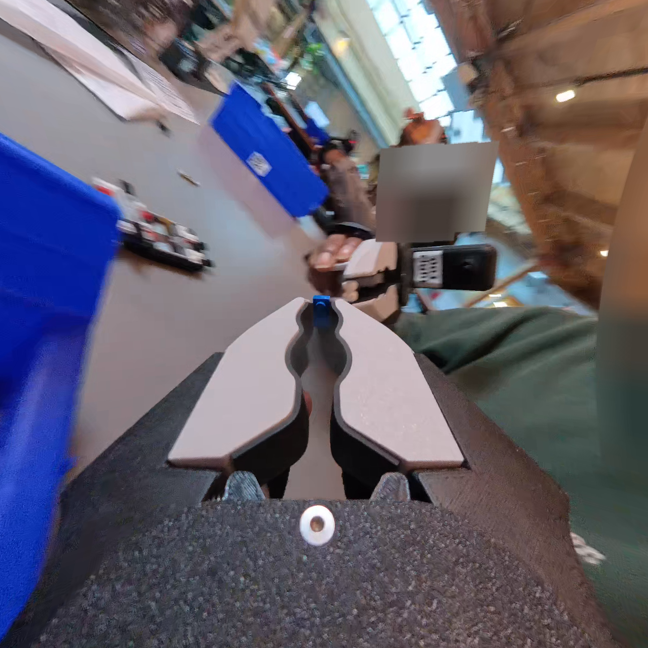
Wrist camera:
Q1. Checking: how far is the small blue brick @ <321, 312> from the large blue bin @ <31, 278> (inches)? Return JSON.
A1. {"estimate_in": 4.4}

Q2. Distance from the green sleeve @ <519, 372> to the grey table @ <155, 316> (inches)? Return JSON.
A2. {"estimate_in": 14.6}

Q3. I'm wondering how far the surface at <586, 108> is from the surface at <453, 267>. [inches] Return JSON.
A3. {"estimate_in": 196.7}

